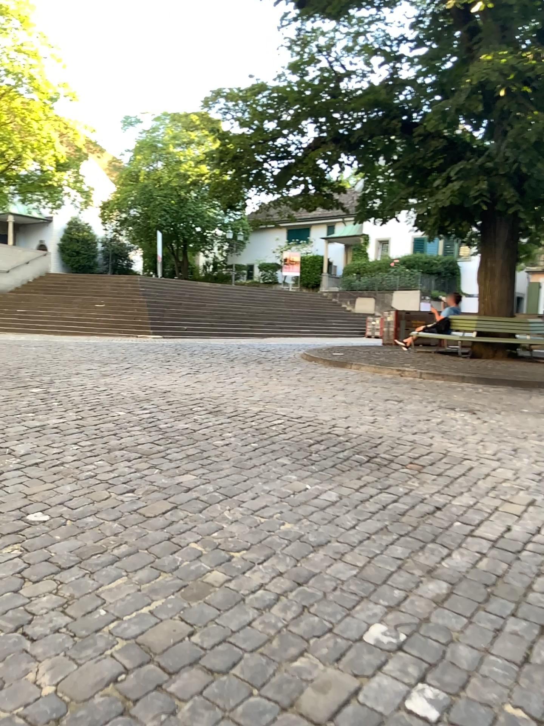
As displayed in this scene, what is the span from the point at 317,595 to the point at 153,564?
74cm

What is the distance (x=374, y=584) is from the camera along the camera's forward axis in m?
2.58

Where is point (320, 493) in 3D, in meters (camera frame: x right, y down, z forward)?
(0.30, 0.84, 3.62)

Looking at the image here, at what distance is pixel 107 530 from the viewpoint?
298cm

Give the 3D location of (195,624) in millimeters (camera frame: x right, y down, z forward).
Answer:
(-281, 1000, 2232)

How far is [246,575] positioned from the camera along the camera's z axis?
2602 millimetres

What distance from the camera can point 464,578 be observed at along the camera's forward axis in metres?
2.67

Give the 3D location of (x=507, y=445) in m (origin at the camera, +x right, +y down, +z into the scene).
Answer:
(1.91, 0.73, 4.85)

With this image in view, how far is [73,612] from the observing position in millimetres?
2264

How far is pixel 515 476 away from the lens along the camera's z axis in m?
4.10

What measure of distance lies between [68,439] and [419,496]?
2604mm

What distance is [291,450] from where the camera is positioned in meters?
4.48

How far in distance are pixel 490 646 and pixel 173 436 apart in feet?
9.88

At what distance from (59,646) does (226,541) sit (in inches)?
39.5

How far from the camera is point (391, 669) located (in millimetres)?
2039

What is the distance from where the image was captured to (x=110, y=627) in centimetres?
218

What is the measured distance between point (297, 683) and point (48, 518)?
1.70 m
